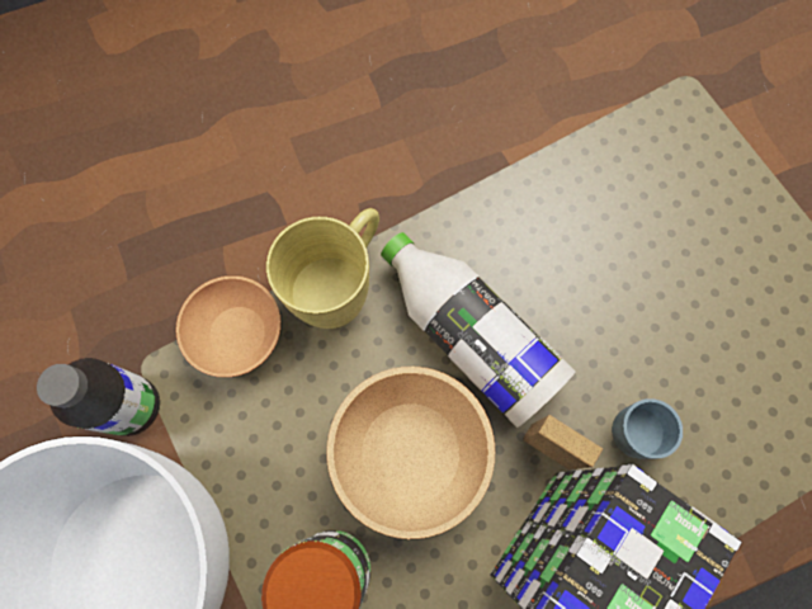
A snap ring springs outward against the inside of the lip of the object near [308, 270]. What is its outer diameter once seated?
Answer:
8.1 centimetres
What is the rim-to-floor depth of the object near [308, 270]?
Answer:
7.8 centimetres
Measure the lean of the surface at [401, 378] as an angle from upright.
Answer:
11°
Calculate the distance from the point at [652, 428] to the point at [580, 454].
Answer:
11.3 centimetres
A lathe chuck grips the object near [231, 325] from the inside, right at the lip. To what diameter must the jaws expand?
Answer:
8.7 centimetres
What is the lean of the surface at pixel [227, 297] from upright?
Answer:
39°
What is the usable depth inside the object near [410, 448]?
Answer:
5.2 centimetres
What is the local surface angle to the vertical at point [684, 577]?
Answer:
90°
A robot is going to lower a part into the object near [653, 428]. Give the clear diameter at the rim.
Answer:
4.4 centimetres
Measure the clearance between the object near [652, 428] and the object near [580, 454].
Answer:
3.3 centimetres
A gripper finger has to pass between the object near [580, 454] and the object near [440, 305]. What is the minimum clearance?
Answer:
0.8 centimetres
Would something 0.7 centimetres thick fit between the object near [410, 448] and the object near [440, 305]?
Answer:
Yes
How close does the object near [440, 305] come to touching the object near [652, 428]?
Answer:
5.4 centimetres
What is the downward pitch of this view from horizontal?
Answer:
74°
